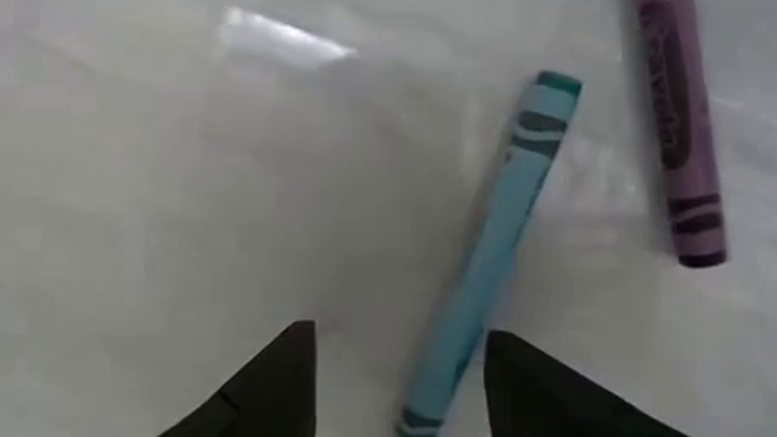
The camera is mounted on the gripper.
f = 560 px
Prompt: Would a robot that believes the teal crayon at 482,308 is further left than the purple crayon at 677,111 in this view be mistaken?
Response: no

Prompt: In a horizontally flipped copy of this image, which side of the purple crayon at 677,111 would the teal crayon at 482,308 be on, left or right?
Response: right

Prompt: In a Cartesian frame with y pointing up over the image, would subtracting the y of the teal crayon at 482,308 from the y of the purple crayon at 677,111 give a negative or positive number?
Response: positive

